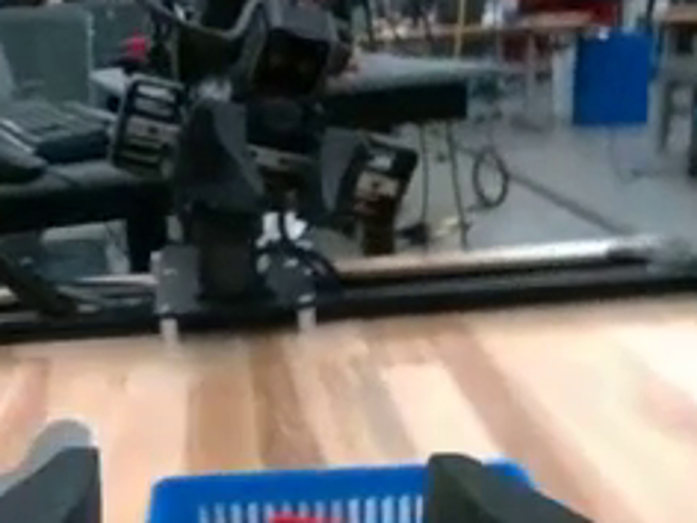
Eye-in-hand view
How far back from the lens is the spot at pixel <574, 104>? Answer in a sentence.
The z-distance from the camera to the spot at pixel <574, 104> is 190.8 in.
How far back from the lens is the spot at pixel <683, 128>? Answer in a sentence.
The z-distance from the camera to the spot at pixel <683, 128> is 189.5 in.
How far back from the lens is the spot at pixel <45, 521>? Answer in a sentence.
The z-distance from the camera to the spot at pixel <45, 521> is 3.1 in.
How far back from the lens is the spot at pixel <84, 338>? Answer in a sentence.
The z-distance from the camera to the spot at pixel <84, 338> is 29.5 in.
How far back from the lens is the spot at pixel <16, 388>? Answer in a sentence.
The z-distance from the camera to the spot at pixel <16, 388> is 25.5 in.
